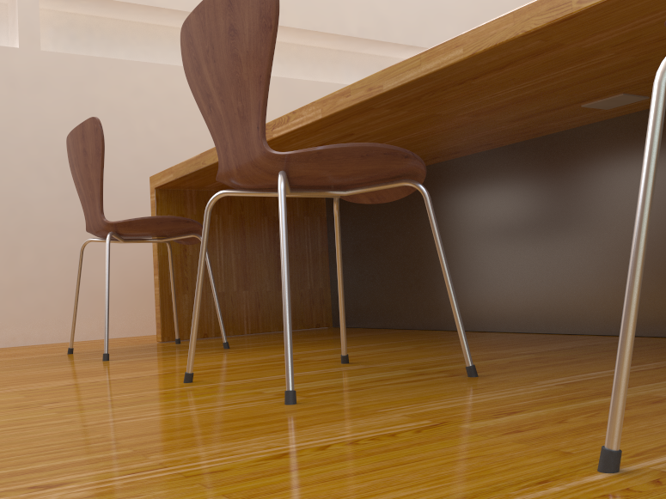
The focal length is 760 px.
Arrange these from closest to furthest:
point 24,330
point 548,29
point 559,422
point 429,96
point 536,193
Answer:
point 559,422 → point 548,29 → point 429,96 → point 536,193 → point 24,330

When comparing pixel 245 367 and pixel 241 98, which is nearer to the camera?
pixel 241 98

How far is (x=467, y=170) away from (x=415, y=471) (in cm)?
182

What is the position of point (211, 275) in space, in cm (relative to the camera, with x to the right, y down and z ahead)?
(-37, 8, 231)

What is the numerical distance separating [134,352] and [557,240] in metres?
1.30

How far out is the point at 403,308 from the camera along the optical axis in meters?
2.71

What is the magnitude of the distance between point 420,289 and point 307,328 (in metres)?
0.62

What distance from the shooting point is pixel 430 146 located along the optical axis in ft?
7.26

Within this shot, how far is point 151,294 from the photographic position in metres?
3.32

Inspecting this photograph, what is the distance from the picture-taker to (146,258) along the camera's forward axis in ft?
10.9

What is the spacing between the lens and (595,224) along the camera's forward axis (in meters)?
2.00

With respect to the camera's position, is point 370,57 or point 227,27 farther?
point 370,57

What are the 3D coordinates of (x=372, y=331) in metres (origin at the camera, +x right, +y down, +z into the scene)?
(0.14, 0.29, 2.73)

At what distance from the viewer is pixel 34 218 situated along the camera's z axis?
3.09 m

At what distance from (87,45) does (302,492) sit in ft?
10.6

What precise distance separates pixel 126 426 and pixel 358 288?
1.98m

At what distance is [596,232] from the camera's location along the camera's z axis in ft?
6.56

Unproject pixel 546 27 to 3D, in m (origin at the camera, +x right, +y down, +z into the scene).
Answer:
(0.34, -0.35, 1.20)

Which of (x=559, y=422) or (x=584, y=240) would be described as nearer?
(x=559, y=422)

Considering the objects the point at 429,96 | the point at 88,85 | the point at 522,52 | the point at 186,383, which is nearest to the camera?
the point at 522,52

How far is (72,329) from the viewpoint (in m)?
2.43

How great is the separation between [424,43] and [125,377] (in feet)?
10.3

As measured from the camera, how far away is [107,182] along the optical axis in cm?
325
